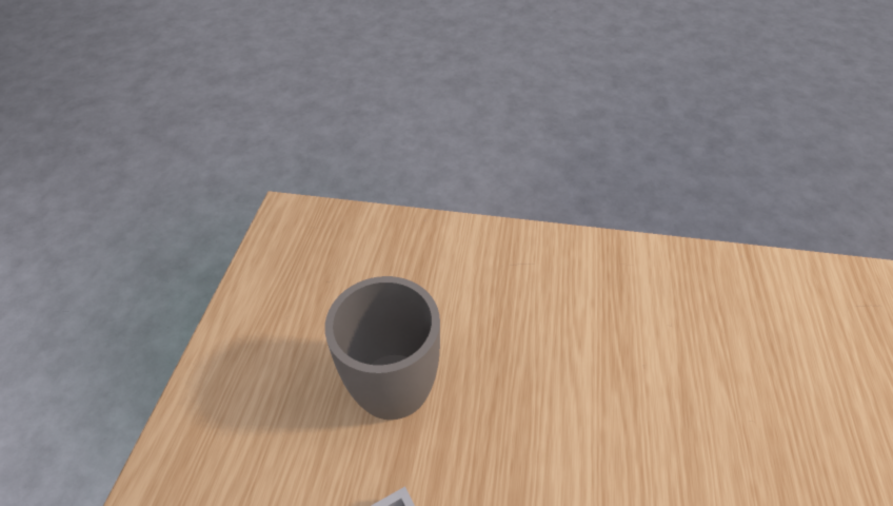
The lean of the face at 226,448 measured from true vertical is 90 deg.
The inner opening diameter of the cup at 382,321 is 4.6 centimeters.
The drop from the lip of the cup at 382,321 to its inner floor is 6.0 centimeters.
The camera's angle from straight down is 40 deg.
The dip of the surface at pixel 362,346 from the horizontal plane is 81 deg.
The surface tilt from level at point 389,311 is 87 deg.
